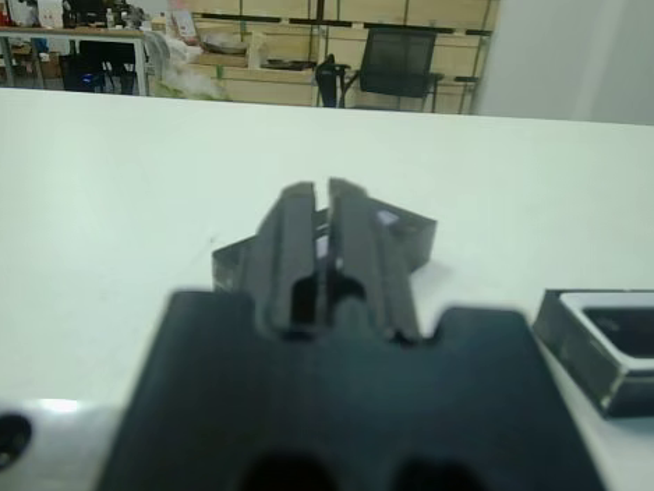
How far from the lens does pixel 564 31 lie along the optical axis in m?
2.253

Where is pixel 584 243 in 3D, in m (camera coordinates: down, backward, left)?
(-0.002, -0.273, -0.169)

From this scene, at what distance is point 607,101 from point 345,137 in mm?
2614

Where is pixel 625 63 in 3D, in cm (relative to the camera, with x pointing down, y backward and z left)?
(-103.7, -230.1, -169.9)

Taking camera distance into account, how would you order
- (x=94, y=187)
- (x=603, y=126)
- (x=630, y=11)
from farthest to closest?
(x=630, y=11) > (x=603, y=126) > (x=94, y=187)

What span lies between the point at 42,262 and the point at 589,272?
303 mm

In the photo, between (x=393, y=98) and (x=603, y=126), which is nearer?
(x=603, y=126)

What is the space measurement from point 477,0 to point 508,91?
54.2 centimetres

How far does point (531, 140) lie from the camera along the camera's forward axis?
1.738 ft

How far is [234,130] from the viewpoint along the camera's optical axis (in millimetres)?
497

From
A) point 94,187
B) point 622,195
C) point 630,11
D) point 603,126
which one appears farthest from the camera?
point 630,11

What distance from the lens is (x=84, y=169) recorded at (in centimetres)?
34.8

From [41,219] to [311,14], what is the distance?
2596mm

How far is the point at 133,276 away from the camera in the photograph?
21.0cm

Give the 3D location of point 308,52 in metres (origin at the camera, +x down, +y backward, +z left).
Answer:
(-1.224, -2.539, 0.115)

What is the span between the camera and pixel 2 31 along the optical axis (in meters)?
2.444

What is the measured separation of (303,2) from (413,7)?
26.01 inches

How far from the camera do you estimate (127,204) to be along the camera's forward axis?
28.9cm

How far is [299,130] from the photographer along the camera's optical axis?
20.26 inches

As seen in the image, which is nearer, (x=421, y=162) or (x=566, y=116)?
(x=421, y=162)

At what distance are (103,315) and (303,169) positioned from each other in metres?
0.234

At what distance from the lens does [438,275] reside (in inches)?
8.96

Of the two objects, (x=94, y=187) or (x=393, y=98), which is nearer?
(x=94, y=187)
